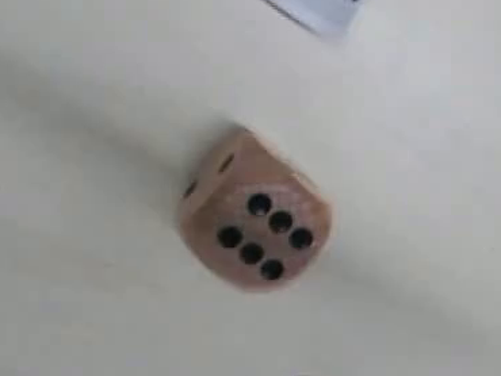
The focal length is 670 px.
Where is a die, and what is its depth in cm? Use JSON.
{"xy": [253, 219], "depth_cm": 14.7}
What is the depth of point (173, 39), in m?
0.156
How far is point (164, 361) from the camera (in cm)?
19.1
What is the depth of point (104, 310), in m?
0.181
